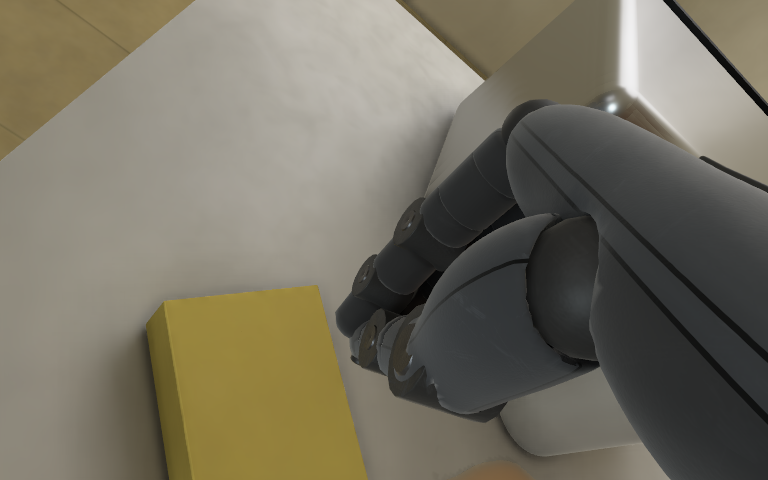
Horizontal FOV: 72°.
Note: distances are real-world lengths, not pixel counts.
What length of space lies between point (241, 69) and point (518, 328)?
327 mm

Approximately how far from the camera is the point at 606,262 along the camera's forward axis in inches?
3.01

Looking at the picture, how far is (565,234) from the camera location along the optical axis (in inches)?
3.40

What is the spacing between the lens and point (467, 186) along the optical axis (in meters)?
0.143

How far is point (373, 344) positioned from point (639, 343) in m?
0.095

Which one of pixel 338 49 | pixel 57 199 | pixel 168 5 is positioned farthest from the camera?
pixel 168 5

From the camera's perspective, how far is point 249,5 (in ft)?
1.287

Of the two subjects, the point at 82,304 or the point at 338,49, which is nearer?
the point at 82,304

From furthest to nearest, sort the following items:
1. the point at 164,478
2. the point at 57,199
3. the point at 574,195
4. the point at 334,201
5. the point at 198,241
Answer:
the point at 334,201, the point at 198,241, the point at 57,199, the point at 164,478, the point at 574,195

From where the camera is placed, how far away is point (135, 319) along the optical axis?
0.256 metres

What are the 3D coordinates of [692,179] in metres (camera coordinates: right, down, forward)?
(0.046, -0.009, 0.078)

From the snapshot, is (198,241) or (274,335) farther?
(198,241)

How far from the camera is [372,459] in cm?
29.7

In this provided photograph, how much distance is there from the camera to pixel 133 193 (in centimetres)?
28.2

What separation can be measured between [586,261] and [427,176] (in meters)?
0.351

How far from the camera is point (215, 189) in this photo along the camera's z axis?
1.021ft

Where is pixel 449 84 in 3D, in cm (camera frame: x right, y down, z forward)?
(6.3, -14.9, 50.4)

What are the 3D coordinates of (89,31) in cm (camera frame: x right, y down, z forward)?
(-74.9, -53.0, 133.5)

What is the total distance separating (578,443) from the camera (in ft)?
1.079

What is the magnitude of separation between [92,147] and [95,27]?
131.8cm

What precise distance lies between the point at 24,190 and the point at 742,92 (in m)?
0.466

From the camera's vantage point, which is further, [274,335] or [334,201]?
[334,201]

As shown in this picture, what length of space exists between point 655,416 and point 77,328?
0.248 meters
